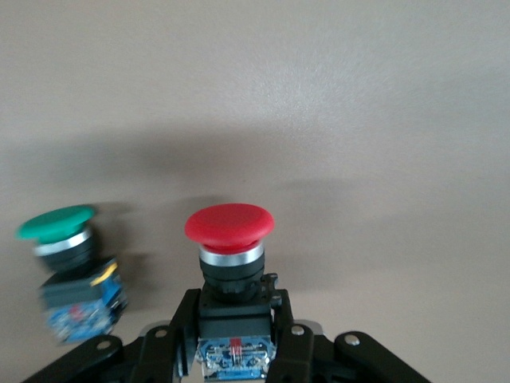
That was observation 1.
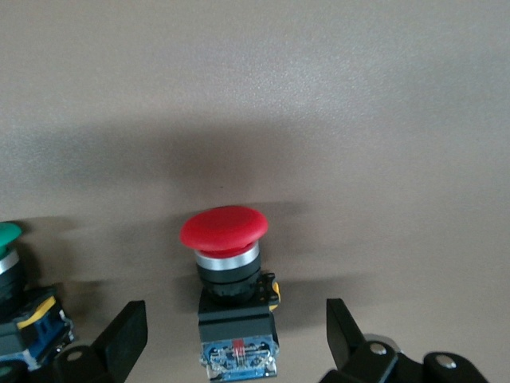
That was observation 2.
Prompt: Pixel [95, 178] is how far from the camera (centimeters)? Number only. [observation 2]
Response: 14.5

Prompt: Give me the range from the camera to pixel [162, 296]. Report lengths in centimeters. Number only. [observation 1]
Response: 21.0

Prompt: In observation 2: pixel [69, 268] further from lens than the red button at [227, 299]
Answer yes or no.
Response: yes

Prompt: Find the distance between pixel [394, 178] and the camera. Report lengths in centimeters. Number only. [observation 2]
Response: 15.0

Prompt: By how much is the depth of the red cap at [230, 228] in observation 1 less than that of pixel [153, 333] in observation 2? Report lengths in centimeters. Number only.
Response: 3.7

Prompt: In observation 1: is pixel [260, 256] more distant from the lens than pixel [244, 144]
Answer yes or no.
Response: no

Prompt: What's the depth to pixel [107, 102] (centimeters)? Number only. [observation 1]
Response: 18.1

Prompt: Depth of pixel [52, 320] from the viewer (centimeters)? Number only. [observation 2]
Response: 15.2

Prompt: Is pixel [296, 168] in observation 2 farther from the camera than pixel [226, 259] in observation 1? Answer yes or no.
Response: yes

